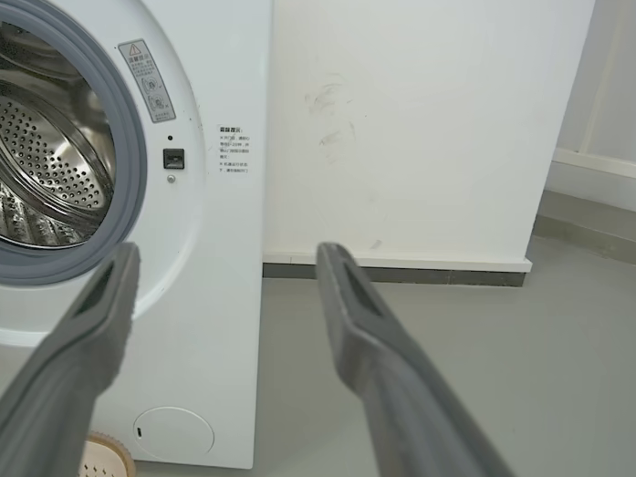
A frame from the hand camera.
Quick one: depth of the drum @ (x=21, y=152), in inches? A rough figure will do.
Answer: 30 in
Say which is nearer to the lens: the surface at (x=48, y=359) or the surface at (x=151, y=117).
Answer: The surface at (x=48, y=359)
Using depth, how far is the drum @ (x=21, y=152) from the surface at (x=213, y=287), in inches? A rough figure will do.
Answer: 22 in
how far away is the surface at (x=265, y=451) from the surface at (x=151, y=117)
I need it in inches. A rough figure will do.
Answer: 21 in
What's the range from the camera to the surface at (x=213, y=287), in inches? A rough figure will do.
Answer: 20 in
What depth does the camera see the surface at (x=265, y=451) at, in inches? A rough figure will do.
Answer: 28 in
